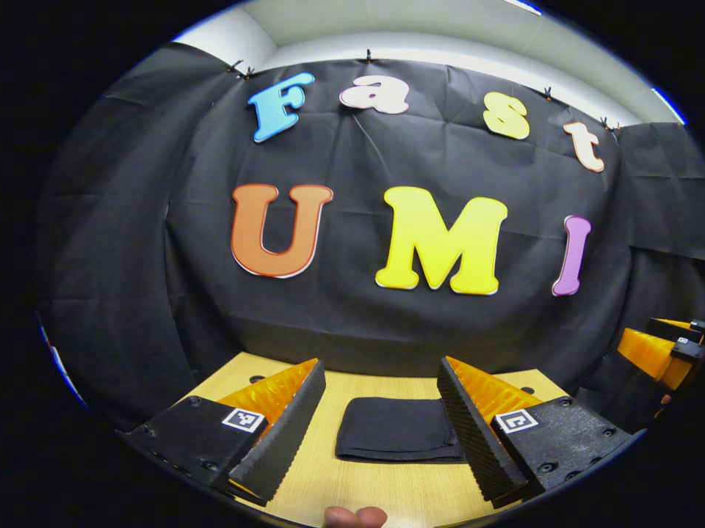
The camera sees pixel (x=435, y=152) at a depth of 0.52m.
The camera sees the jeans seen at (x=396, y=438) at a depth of 0.37m.
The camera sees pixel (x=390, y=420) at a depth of 0.44m.
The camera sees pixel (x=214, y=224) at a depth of 0.60m.
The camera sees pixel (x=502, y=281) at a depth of 0.56m.
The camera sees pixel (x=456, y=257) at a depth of 0.56m.
